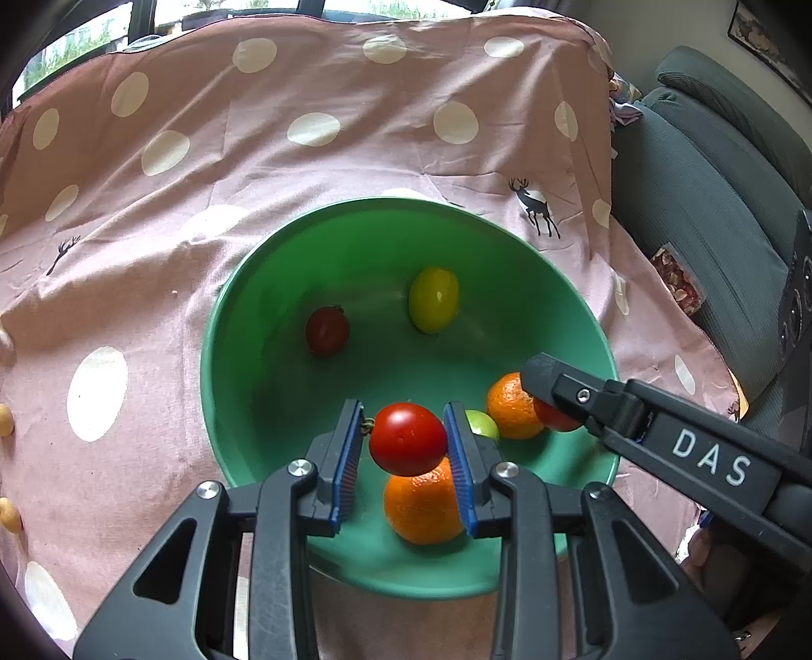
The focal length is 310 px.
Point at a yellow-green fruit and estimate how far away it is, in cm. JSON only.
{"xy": [434, 299], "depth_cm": 20.6}
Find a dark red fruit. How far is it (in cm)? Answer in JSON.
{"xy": [327, 330], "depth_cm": 18.2}
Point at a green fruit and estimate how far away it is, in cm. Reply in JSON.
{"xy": [482, 424], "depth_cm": 14.9}
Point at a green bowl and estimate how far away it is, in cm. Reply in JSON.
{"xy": [228, 325], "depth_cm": 11.3}
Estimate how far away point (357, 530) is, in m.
0.131
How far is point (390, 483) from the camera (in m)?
0.137
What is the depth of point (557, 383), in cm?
10.9
